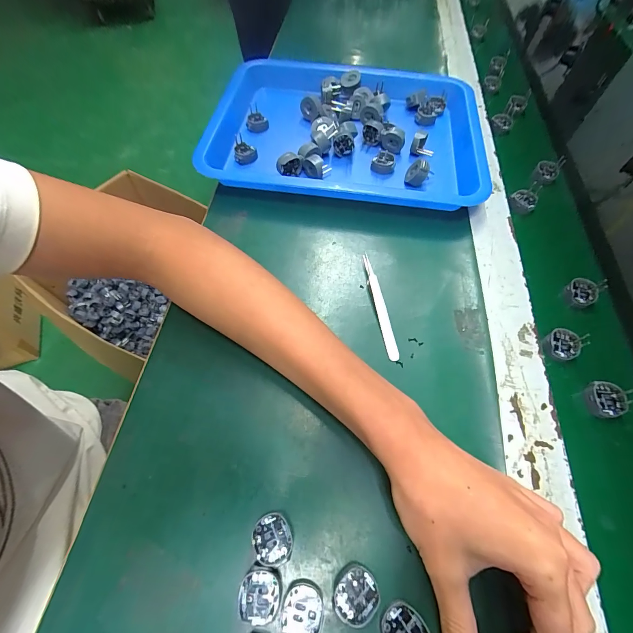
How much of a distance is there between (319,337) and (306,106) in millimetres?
361

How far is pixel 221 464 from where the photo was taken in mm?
236

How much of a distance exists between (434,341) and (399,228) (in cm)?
13.9

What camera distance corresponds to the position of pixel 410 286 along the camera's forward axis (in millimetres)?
314

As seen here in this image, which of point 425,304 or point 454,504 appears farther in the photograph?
point 425,304

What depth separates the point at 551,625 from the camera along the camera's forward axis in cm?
16.1

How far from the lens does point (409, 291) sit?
31.2 centimetres

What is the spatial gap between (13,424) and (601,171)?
146.8 cm

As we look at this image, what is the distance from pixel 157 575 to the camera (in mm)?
205

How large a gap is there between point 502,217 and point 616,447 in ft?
0.80

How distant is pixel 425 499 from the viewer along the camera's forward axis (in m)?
0.18

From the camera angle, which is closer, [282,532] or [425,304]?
[282,532]

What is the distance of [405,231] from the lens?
0.35 metres

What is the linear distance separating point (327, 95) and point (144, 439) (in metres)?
0.47

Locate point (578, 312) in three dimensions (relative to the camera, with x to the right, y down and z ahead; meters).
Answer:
(0.263, -0.004, 0.321)

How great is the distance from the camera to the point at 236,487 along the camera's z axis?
23.0cm

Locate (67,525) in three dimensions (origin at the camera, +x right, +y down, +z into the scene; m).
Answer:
(-0.264, 0.221, 0.339)

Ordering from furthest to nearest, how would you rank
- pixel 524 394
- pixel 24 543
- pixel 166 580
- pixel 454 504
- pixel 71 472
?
pixel 71 472
pixel 24 543
pixel 524 394
pixel 166 580
pixel 454 504

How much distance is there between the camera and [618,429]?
264mm

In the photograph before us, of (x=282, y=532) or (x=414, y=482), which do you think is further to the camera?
(x=282, y=532)

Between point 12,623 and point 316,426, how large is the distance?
31.9cm

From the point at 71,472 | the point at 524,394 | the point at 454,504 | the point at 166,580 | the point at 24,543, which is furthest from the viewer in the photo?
the point at 71,472

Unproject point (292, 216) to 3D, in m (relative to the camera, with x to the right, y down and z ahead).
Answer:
(-0.028, -0.115, 0.367)
